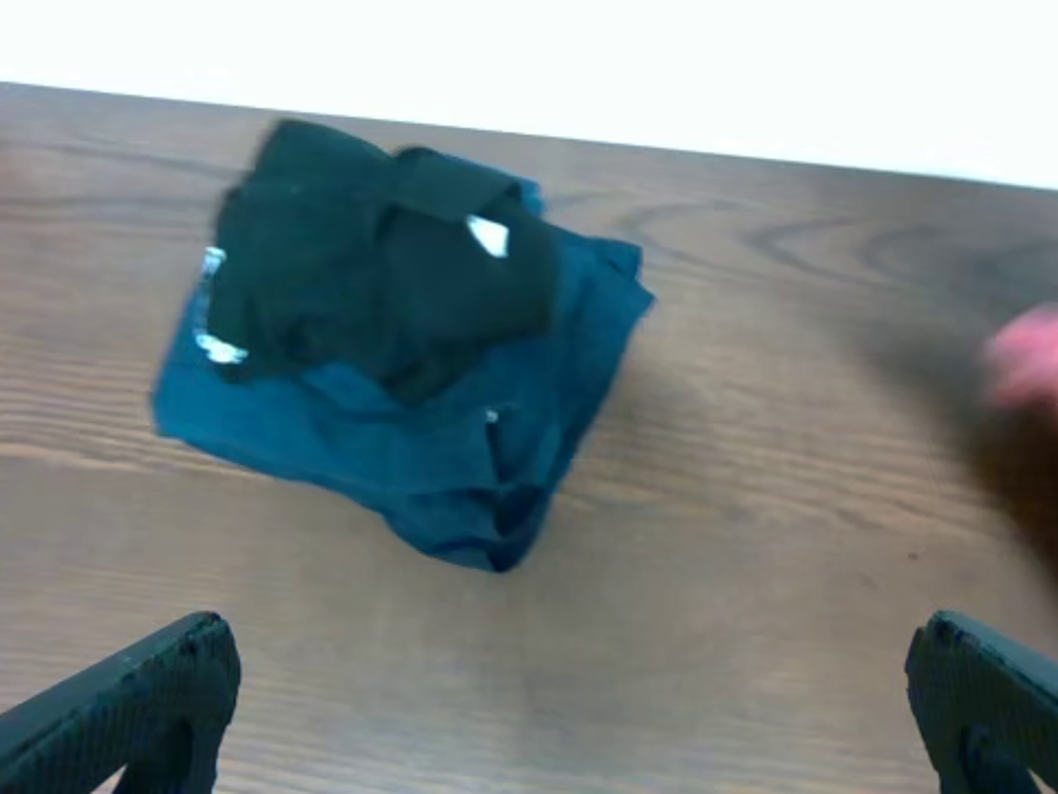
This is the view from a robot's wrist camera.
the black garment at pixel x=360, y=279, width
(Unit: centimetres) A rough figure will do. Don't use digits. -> twenty centimetres
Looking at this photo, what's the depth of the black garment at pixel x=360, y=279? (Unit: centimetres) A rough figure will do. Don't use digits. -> forty-one centimetres
